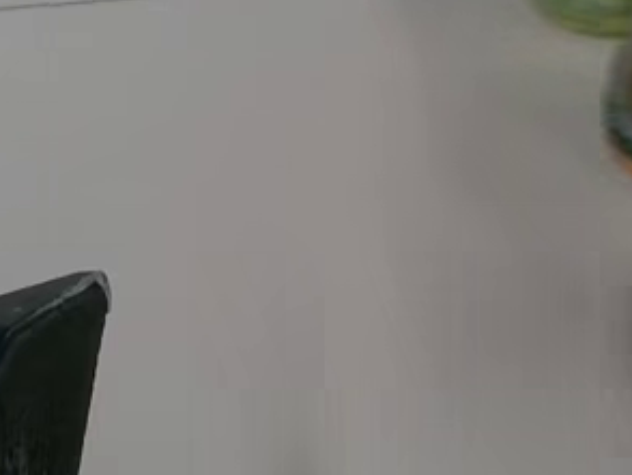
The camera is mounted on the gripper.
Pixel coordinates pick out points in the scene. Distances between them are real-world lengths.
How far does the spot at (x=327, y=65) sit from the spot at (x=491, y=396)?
15.1 centimetres
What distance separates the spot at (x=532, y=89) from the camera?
29.3 centimetres
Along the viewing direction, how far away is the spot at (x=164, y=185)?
27.1 centimetres
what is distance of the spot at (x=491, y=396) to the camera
20.8 centimetres
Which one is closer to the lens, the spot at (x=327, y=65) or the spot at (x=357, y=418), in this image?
The spot at (x=357, y=418)
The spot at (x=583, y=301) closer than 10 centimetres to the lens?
No
